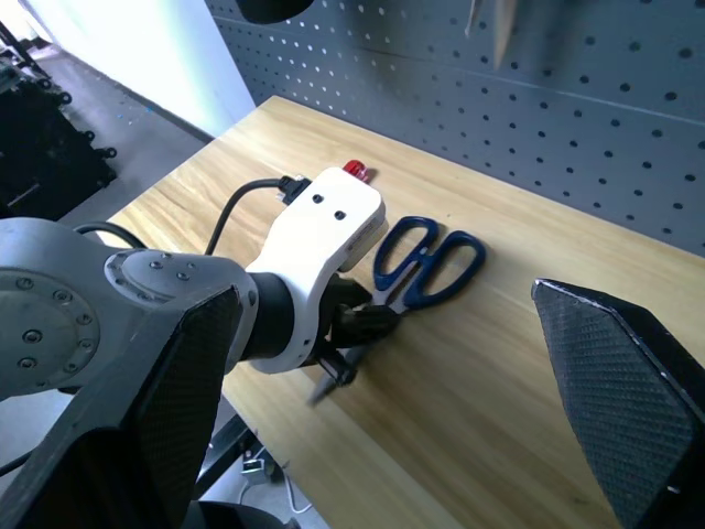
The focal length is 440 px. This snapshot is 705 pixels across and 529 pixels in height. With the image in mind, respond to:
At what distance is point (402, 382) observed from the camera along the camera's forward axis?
0.954 feet

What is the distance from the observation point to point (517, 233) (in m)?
0.343

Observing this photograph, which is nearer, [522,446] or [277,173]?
[522,446]

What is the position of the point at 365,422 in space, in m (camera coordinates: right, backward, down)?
(0.013, -0.280, 0.105)

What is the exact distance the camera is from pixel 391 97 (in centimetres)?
41.9

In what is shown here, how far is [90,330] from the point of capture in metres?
0.172

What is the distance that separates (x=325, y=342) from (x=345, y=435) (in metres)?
0.062

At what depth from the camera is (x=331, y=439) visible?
0.279 meters

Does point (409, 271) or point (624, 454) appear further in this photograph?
point (409, 271)

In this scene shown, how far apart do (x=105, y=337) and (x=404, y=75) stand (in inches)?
12.74

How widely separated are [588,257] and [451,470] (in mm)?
180

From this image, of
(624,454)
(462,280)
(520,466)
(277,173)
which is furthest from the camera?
(277,173)

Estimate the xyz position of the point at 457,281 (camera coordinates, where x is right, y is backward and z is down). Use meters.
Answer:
(0.084, -0.324, 0.016)

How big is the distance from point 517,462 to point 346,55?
1.242ft

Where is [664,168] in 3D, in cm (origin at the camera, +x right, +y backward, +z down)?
(19.9, -26.7, -5.7)

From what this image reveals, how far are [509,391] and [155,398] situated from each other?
9.88 inches

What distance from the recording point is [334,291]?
0.273 meters

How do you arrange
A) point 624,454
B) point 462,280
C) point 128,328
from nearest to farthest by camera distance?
point 624,454, point 128,328, point 462,280

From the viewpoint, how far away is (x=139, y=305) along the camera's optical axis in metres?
0.180

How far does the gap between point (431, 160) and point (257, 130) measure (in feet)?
0.799

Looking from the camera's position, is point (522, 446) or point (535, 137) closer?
point (522, 446)

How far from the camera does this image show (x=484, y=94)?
33.4 centimetres

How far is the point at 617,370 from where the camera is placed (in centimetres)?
7.3
